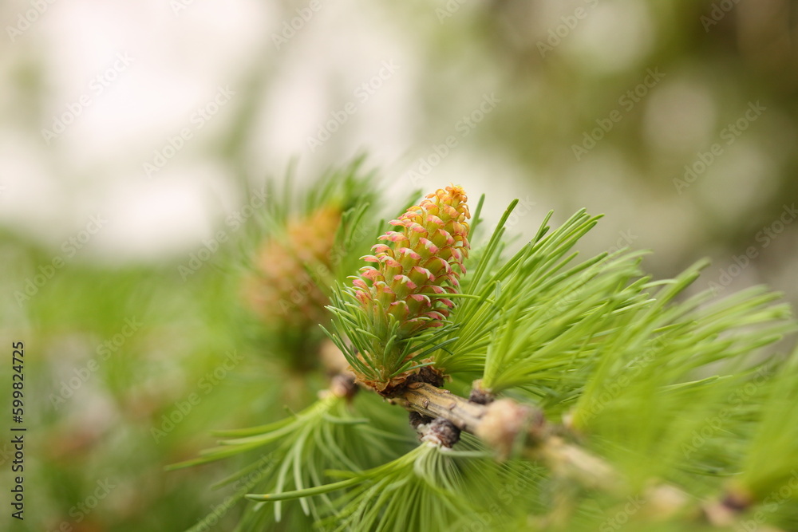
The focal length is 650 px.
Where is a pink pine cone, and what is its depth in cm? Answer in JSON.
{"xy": [418, 263], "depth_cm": 10.4}
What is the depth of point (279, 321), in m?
0.141
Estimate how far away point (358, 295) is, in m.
0.108
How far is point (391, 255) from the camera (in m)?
0.106
